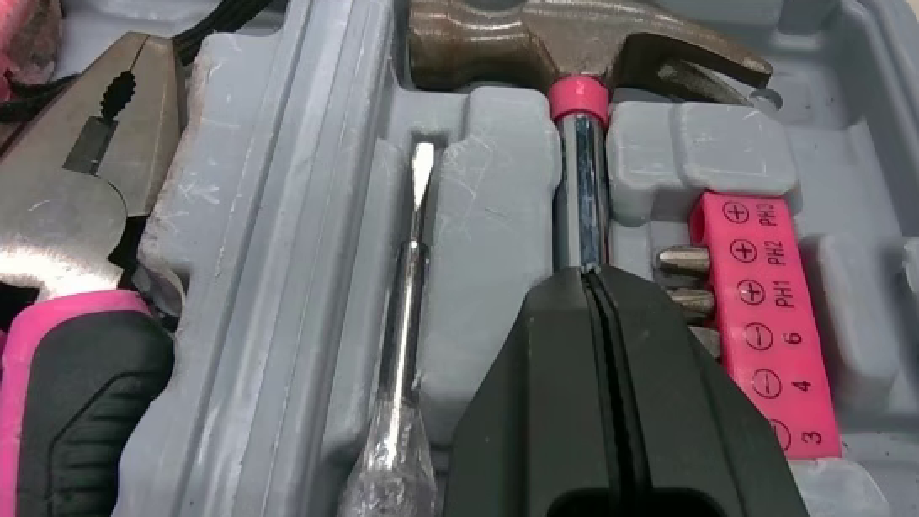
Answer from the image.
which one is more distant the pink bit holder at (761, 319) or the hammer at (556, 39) hammer
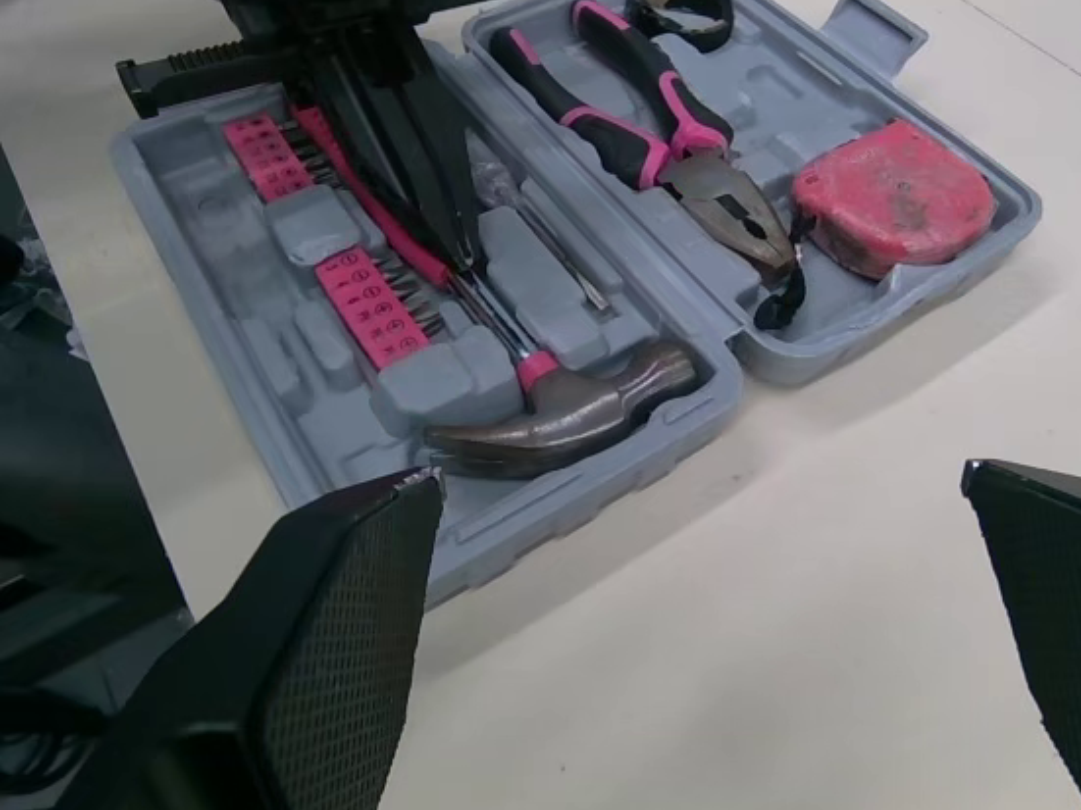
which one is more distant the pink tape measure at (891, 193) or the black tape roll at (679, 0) black tape roll
